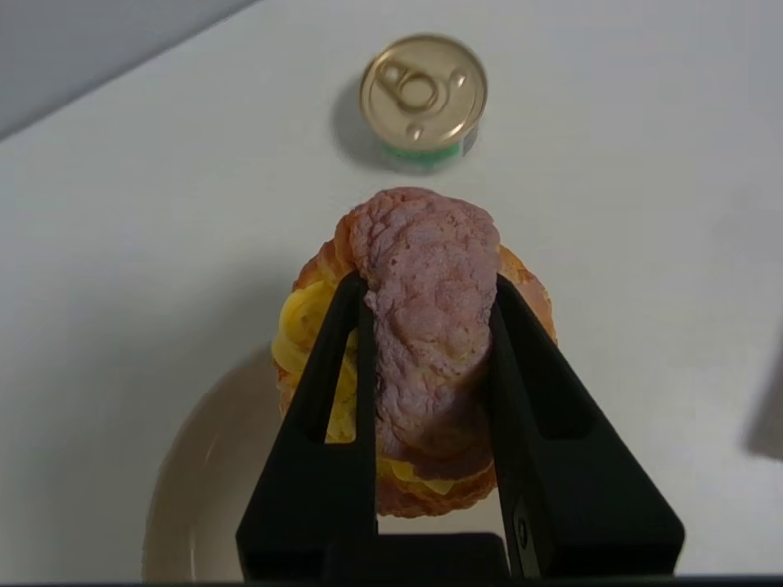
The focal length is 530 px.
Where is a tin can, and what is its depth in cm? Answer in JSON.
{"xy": [423, 87], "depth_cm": 28.3}
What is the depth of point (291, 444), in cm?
7.7
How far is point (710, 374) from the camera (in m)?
0.263
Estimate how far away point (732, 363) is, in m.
0.263
